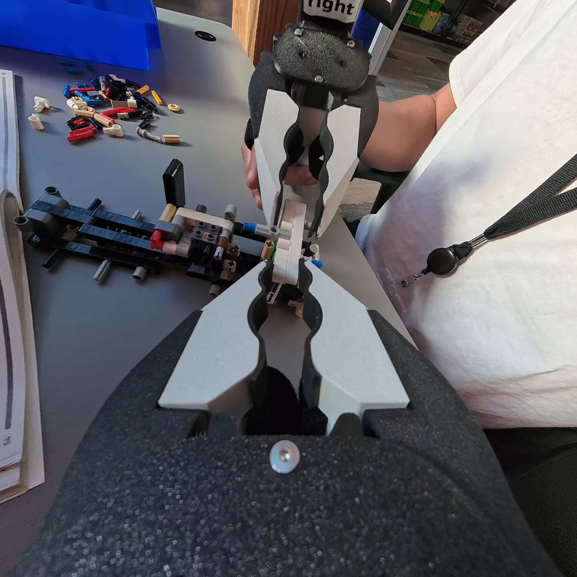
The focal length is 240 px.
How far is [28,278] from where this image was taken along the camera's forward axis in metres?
0.163

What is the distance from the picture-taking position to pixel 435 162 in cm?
29.5

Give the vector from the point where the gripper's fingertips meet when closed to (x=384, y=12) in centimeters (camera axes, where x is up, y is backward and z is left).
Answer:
(48.0, -28.1, -17.2)

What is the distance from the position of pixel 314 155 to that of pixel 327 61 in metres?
0.062

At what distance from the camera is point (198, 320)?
91 mm

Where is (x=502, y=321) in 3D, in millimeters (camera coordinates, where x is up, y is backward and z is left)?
(-31, -230, -204)

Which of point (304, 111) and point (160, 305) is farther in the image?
point (304, 111)

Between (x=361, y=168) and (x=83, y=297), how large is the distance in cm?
43.0

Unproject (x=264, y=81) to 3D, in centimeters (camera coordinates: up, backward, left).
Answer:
(14.9, -17.5, 1.7)

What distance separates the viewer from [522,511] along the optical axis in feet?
0.732

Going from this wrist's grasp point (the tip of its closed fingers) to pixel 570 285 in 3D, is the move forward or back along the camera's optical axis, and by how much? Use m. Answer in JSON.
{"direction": "forward", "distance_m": 0.037}

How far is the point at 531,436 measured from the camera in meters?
0.290

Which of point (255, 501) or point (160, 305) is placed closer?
point (255, 501)

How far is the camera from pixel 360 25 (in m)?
2.267

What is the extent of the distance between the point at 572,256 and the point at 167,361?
11.27 inches

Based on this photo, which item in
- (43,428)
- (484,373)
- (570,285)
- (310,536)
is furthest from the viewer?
(484,373)

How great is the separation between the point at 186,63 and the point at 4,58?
0.660ft

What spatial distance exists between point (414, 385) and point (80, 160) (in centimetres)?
30.9

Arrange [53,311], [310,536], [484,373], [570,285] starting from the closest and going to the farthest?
[310,536] → [53,311] → [570,285] → [484,373]

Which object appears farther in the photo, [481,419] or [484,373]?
[481,419]

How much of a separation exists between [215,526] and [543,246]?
11.47 inches

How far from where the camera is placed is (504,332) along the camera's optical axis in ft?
0.752

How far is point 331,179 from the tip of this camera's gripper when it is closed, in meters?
0.069

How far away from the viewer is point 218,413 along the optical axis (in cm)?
6.0

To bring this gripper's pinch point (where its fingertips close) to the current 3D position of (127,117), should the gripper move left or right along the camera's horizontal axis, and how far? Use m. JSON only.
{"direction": "left", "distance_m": 0.175}

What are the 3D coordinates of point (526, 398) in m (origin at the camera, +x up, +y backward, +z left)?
(-0.105, -0.231, -0.226)

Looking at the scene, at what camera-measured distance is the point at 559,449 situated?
26.9 centimetres
